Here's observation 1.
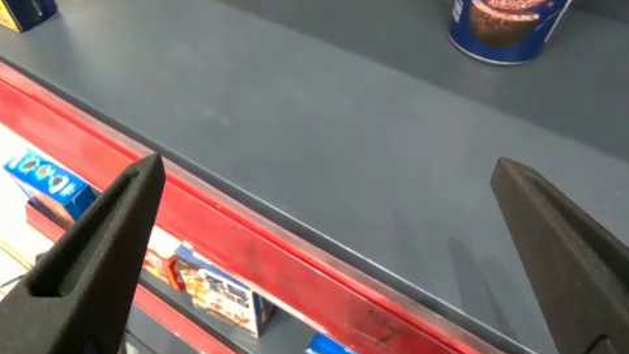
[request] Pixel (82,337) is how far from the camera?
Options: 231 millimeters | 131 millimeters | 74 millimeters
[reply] 74 millimeters
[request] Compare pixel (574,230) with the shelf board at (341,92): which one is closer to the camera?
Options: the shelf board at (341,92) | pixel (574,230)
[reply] pixel (574,230)
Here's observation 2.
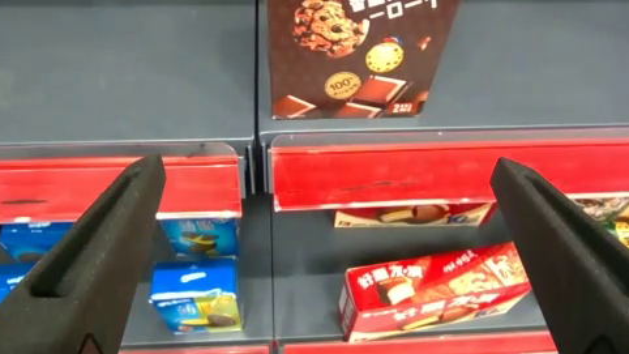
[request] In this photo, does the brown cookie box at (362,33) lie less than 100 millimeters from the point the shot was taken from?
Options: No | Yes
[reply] No
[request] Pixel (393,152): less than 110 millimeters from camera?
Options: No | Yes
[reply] No
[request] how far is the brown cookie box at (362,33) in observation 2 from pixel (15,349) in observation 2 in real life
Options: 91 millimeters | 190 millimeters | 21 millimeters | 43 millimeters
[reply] 190 millimeters
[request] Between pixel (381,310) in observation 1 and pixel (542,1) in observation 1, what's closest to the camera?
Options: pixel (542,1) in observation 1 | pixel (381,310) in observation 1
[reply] pixel (381,310) in observation 1
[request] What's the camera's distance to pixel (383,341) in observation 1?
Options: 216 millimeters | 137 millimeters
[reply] 216 millimeters
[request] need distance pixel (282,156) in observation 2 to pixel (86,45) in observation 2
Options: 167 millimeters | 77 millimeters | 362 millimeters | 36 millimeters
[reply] 167 millimeters
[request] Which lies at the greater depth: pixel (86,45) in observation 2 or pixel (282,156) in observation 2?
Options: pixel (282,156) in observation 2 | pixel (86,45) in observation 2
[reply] pixel (86,45) in observation 2
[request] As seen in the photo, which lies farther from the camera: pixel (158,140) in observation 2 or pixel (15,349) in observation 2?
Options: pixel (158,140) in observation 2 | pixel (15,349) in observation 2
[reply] pixel (158,140) in observation 2
